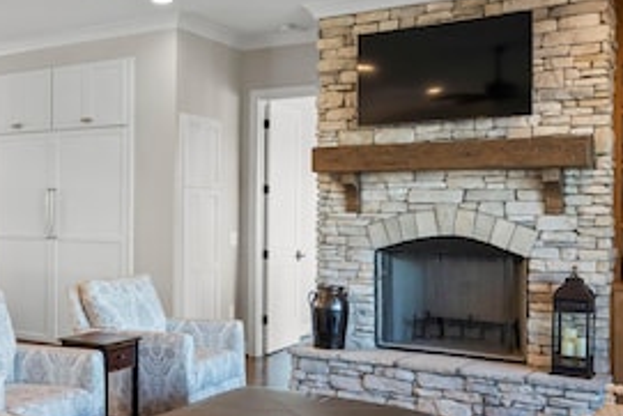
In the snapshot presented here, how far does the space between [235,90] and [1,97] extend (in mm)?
2108

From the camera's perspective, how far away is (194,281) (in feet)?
21.3

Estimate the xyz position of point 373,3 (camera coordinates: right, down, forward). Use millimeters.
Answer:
(397, -1401, 5850)

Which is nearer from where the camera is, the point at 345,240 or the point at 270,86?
the point at 345,240

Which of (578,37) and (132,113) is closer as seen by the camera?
(578,37)

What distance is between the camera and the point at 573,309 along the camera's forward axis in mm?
5162

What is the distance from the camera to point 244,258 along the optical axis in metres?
7.10

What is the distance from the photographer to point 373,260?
5869mm

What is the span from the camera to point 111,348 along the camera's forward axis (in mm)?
3905

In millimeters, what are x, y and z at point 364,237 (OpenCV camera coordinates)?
(336, 204, 5888)

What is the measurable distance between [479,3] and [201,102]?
2214 millimetres

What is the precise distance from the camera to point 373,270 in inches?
231

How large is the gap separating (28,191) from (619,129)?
4.52 m

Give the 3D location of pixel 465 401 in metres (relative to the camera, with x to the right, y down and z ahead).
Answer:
(0.90, 1.18, 5.34)

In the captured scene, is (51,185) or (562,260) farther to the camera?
(51,185)

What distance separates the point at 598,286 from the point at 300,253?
9.84ft

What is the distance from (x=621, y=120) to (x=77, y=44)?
4071mm

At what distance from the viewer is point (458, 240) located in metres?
5.76

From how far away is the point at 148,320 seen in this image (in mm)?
4755

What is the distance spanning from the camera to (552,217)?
17.8ft

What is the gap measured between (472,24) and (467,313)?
75.2 inches
